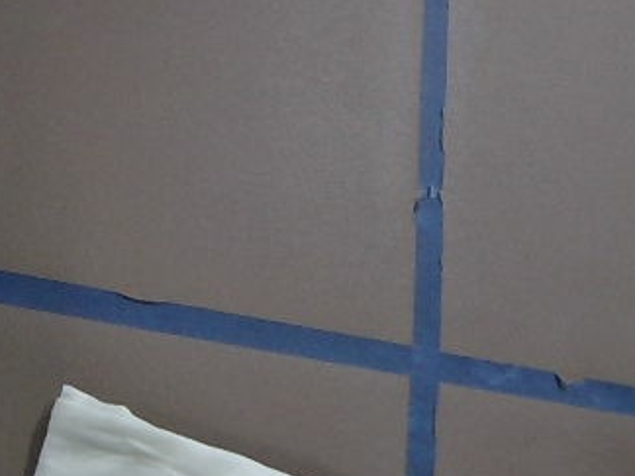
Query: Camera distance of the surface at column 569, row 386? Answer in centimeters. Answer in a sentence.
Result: Seen from the camera, the surface at column 569, row 386 lies at a depth of 31.6 cm.
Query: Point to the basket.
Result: I'd need a view that shows the basket, and this one doesn't.
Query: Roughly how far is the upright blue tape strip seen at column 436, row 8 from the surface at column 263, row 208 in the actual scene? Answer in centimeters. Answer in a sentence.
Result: The direct distance between the upright blue tape strip seen at column 436, row 8 and the surface at column 263, row 208 works out to 11.2 cm.
